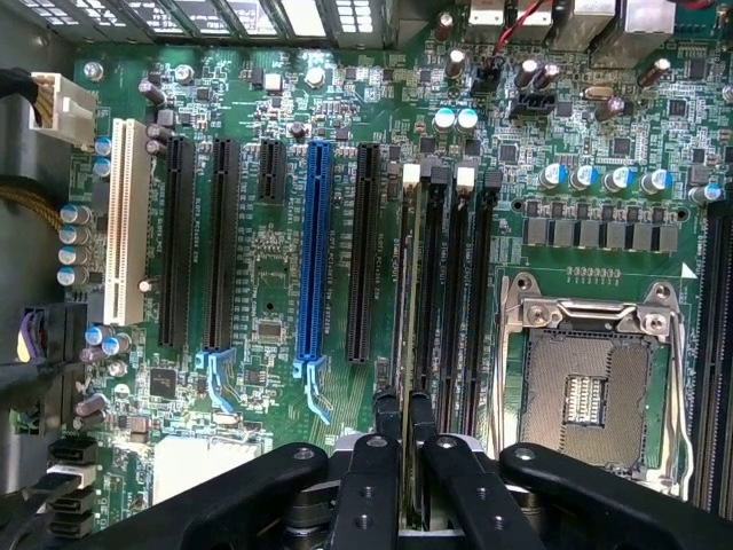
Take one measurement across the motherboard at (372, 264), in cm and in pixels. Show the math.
Physical size ≈ 27.2 cm
Endpoints: (60, 281), (705, 248)
Size in pixels = sqrt((705 - 60)^2 + (281 - 248)^2) = 646 px
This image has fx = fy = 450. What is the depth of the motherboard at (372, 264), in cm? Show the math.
Distance from the camera = focal length * physical size / size in pixels = 450 * 27.2 / 646 = 18.9 cm
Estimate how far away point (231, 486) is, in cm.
8.8
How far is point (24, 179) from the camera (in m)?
0.18
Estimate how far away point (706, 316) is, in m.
0.18
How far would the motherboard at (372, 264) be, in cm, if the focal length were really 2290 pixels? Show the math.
Distance from the camera = focal length * physical size / size in pixels = 2290 * 27.2 / 646 = 96.4 cm
